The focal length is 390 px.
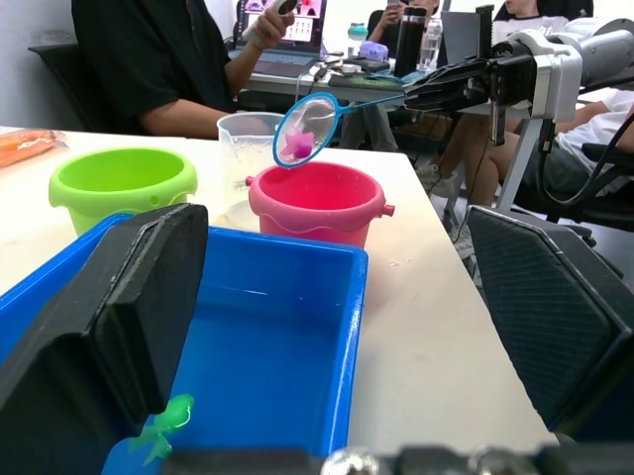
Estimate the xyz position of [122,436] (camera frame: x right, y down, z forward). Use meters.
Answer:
(-0.033, 0.035, 0.067)

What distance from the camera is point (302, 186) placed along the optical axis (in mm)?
377

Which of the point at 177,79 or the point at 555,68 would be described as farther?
the point at 177,79

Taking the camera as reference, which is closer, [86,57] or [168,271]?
[168,271]

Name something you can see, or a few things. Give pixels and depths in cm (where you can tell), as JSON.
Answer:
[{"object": "laptop", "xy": [297, 39]}, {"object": "desk", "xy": [327, 85], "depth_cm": 111.1}]

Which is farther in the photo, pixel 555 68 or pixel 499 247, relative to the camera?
pixel 555 68

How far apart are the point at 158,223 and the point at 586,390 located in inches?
3.11

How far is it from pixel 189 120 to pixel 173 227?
2.909 feet

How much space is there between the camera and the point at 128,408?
0.064 m

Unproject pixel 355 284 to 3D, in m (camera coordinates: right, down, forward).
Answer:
(0.024, 0.028, 0.235)

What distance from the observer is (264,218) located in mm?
311

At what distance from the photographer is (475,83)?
1.091ft

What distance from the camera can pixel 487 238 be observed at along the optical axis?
8.9 cm

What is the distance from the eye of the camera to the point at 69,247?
0.254 m

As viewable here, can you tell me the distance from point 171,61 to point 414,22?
2.532 ft

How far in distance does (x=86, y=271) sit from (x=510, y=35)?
39.5cm

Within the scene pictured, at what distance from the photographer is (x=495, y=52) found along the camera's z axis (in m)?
0.340

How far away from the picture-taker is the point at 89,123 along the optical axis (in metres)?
0.828
